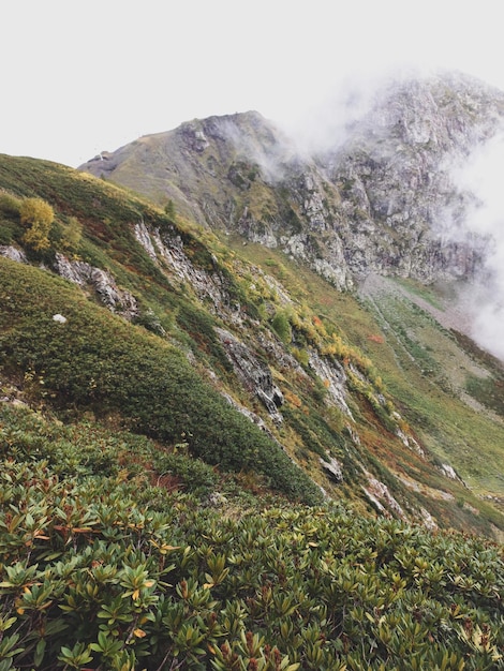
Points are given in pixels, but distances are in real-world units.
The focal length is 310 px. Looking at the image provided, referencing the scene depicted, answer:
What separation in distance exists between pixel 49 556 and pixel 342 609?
12.3 feet

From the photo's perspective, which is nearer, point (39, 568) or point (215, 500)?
point (39, 568)

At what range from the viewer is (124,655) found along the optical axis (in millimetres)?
2645

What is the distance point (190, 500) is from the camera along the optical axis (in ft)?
23.9

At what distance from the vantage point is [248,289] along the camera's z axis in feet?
193

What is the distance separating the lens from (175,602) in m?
3.51

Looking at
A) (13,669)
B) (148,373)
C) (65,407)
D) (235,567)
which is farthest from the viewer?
(148,373)

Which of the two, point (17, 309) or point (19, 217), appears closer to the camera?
point (17, 309)

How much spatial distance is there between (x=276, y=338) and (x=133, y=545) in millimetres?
40322

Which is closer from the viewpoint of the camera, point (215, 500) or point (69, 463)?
point (69, 463)

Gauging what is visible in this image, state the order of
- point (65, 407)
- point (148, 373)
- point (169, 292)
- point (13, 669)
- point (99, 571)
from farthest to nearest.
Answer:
point (169, 292), point (148, 373), point (65, 407), point (99, 571), point (13, 669)

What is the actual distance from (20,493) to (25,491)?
0.26 feet

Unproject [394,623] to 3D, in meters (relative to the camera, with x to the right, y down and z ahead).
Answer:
(1.72, 3.48, 3.76)

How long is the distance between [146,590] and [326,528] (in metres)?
4.23

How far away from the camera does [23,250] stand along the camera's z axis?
2200cm

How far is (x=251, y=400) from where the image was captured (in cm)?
2677

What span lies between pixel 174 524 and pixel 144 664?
2115 mm

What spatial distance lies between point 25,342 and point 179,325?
14.7 metres

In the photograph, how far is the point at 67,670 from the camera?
8.72 feet

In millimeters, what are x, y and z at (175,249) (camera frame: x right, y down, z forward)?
(-10409, -11719, 42188)

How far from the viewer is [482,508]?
46.1 metres

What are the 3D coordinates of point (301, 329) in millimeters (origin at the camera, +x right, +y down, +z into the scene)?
(9387, -1110, 58500)

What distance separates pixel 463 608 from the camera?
173 inches
